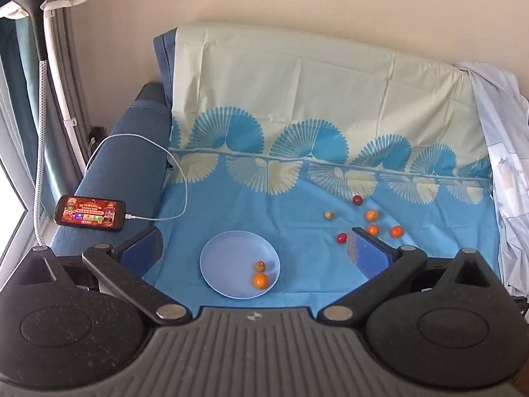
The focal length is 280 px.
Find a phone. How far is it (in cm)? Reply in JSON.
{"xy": [90, 213], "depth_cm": 50.6}
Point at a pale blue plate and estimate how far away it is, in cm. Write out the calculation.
Location: (227, 249)
Endpoints: (199, 265), (280, 265)
Size in pixels = 280 − 199 = 81 px
Actual size ≈ 19.2 cm
Distance = focal length × actual size ÷ size in pixels = 280 × 19.2 ÷ 81 = 66.4 cm
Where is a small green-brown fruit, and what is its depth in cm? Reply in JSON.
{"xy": [260, 264], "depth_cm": 64.7}
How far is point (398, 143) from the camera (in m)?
0.90
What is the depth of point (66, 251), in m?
0.43
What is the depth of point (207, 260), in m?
0.64
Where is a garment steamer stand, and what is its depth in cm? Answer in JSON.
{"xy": [42, 59], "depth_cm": 60.0}
